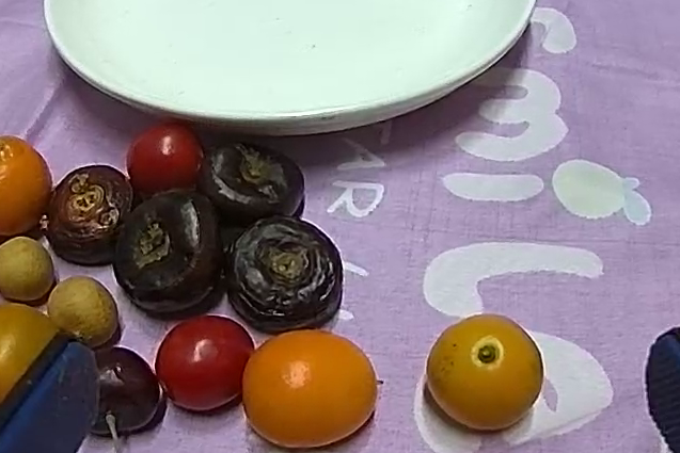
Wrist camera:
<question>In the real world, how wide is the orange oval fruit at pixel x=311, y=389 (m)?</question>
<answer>About 0.039m.</answer>
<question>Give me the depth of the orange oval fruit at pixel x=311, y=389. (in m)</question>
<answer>About 0.177m.</answer>
